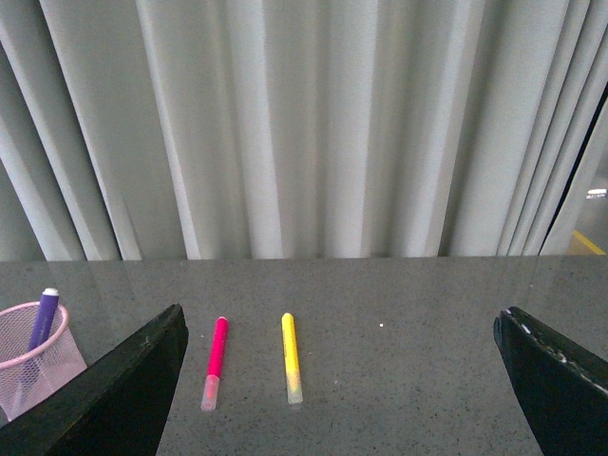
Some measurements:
Measured from the camera, the surface at (x=387, y=214) sits behind the surface at (x=337, y=351) by 207 mm.
The surface at (x=158, y=69) lies at roughly 497 mm from the camera.
The surface at (x=337, y=351) lies at a distance from the surface at (x=387, y=205) of about 298 mm.
Between the surface at (x=387, y=205) and the surface at (x=42, y=305), the nearer to the camera turns out to be the surface at (x=42, y=305).
The vector from the surface at (x=158, y=69) to the surface at (x=42, y=305) has a length of 320 mm.
The z-distance from the camera to the surface at (x=575, y=401) is 73 mm.
The depth of the surface at (x=587, y=161) is 567 mm.
